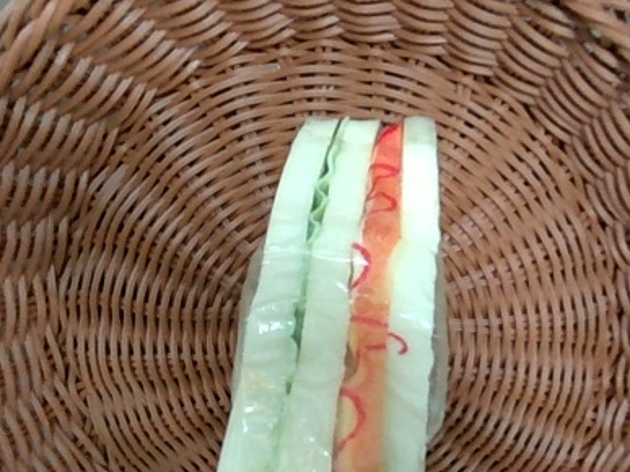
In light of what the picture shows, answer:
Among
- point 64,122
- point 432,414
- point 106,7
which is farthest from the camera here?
point 64,122

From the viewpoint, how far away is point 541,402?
0.773ft

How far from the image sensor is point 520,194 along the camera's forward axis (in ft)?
0.755

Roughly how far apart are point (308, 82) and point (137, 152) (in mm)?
69

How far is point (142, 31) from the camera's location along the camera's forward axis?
21.9cm

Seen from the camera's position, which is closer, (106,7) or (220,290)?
(106,7)

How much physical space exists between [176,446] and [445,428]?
109mm

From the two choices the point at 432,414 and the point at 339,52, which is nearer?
the point at 432,414

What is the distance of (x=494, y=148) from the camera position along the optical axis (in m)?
0.232

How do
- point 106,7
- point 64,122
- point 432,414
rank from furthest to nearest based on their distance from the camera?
point 64,122, point 106,7, point 432,414

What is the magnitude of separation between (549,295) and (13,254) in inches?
7.82

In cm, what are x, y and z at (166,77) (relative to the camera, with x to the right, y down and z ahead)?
(-5.3, -5.6, 23.9)

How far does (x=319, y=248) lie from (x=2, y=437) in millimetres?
147

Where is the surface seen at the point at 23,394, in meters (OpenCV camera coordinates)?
(-0.111, 0.061, 0.245)

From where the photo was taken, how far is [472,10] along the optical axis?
207 mm

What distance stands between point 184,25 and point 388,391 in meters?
0.143

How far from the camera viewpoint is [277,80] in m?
0.240

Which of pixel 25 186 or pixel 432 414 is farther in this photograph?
pixel 25 186

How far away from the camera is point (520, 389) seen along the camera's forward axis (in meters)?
0.235

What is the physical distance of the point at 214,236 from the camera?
244 millimetres

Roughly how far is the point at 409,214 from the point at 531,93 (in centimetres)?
7.7

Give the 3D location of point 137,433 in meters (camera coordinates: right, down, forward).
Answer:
(-0.072, 0.080, 0.255)

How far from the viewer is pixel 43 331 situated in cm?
25.3
